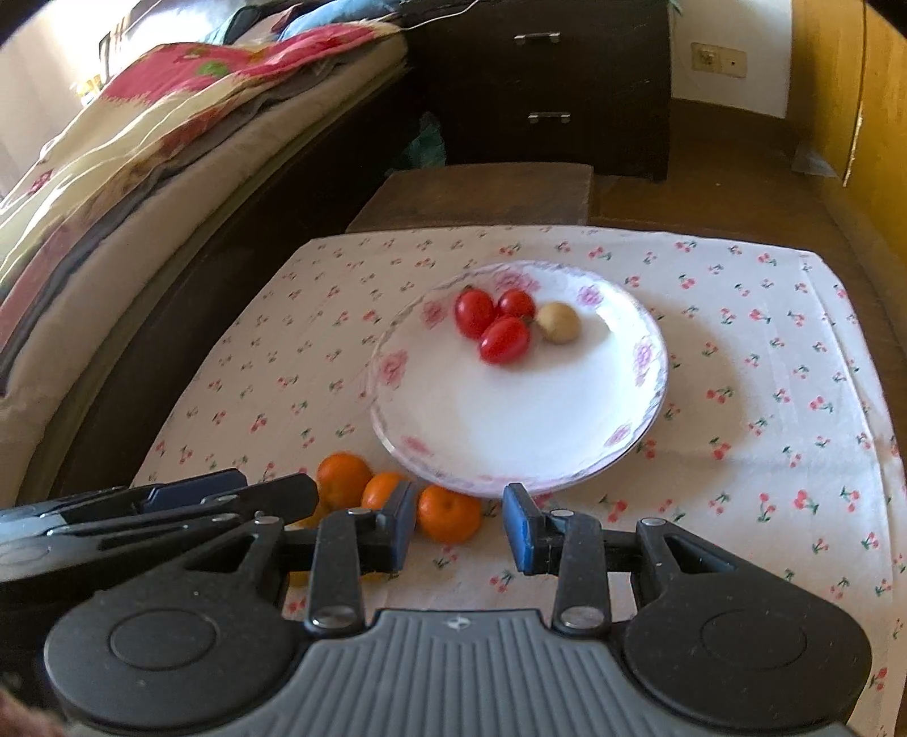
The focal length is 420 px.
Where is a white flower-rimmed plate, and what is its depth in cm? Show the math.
Location: (546, 420)
Endpoints: (368, 392), (667, 363)
Apparent span = √((667 - 368)² + (392 - 363)²) = 300 px
Actual span ≈ 17.7 cm
Distance = focal length × actual span / apparent span = 420 × 17.7 / 300 = 24.8 cm
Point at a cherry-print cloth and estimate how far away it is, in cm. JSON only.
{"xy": [770, 449], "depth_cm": 20.2}
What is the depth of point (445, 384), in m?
0.28
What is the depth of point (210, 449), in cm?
29.0
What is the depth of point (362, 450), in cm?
26.7
